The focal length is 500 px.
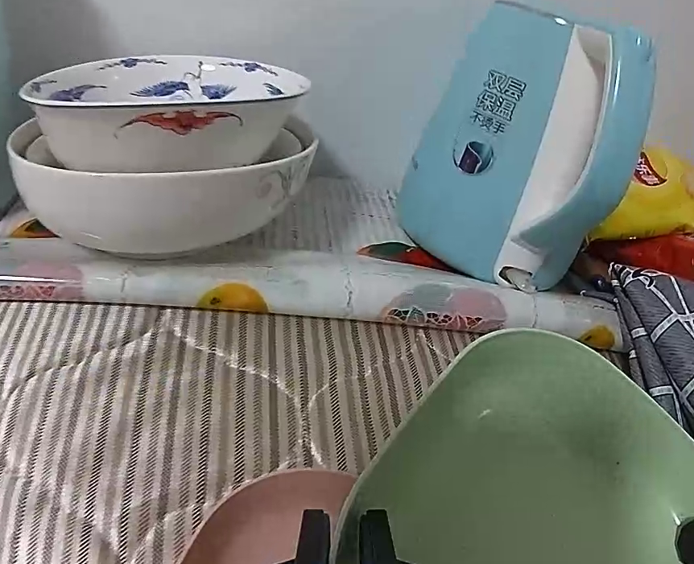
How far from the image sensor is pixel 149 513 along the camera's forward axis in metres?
0.17

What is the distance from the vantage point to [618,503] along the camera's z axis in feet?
0.48

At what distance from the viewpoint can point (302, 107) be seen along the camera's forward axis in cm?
40.5

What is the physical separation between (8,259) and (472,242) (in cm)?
29.2

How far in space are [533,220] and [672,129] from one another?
13.13 inches

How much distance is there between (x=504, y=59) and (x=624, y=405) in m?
0.23

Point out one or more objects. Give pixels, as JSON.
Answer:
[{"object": "pink plate", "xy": [260, 557]}]

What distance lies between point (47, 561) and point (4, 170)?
27.4cm

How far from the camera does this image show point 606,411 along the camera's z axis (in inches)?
6.10

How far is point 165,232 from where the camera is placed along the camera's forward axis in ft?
0.79

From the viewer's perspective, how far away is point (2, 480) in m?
0.16

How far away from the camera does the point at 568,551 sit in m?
0.13

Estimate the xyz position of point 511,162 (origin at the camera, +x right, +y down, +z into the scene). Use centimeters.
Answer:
(10.3, -8.0, 29.8)

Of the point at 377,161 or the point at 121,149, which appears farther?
the point at 377,161

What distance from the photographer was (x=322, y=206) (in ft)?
1.28

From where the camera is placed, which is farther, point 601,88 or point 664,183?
point 664,183

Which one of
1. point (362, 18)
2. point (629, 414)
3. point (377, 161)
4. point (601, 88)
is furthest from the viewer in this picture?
point (377, 161)

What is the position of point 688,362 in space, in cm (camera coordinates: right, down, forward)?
(22.3, 3.9, 26.5)
